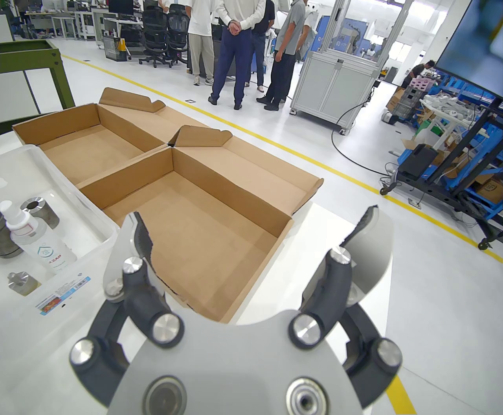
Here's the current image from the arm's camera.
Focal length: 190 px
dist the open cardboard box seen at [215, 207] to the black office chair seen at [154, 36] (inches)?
Best guess: 171.7 in.
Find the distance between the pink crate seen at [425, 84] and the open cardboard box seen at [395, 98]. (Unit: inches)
Somewhere around 21.6 in.
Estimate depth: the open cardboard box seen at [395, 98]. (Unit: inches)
Roughly 143.9 in from the viewpoint.
